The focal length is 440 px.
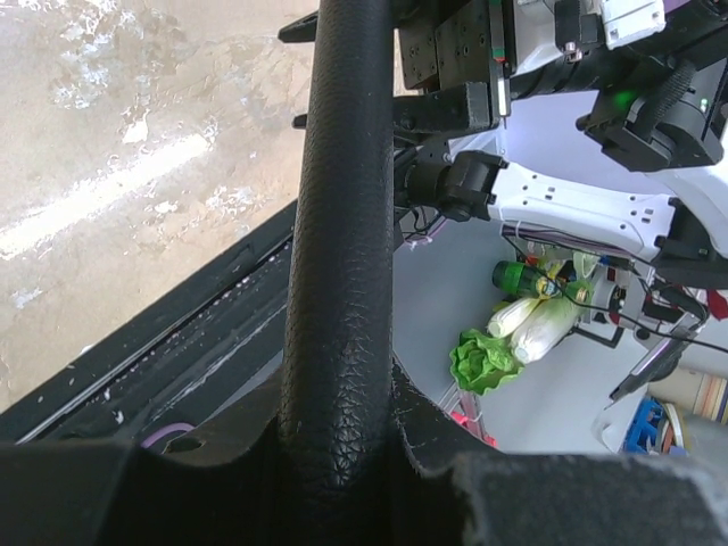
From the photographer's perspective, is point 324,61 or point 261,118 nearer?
point 324,61

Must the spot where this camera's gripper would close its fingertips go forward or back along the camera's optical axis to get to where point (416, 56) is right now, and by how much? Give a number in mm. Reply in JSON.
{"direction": "forward", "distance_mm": 121}

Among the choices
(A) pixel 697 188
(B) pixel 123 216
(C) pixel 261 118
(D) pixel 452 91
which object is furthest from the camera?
(C) pixel 261 118

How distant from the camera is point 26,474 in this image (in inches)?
1.23

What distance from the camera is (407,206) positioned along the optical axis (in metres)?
0.66

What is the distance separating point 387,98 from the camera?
0.368ft

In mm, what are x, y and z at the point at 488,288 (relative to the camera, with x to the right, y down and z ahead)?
(255, 25, 965)

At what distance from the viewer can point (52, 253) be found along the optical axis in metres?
0.35

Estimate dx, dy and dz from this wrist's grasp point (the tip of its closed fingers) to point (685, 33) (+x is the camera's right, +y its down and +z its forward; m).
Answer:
(0.166, -0.147, 0.072)

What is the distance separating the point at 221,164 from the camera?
443mm

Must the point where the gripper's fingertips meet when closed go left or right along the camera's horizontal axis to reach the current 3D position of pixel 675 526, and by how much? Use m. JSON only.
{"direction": "right", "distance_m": 0.029}

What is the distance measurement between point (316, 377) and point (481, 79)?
0.632 ft

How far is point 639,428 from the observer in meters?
2.46

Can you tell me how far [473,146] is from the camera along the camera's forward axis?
77.7 centimetres

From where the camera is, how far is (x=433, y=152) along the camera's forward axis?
685 mm

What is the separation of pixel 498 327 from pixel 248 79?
662 millimetres

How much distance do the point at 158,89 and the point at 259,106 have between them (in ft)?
0.34

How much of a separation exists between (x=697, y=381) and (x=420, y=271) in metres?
2.52

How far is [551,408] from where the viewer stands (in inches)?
96.85

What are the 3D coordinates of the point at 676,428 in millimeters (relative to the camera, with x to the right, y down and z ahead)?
(1712, 850, 2459)

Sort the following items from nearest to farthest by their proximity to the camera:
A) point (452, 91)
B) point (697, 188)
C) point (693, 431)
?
1. point (452, 91)
2. point (697, 188)
3. point (693, 431)

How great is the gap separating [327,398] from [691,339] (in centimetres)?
71.1

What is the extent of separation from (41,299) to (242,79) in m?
0.27

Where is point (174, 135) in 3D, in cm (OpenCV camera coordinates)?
(-18.0, -12.9, 40.3)

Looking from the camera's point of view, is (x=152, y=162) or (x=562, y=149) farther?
(x=562, y=149)

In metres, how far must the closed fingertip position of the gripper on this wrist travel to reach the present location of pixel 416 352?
0.67

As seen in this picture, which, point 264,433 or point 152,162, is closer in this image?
point 264,433
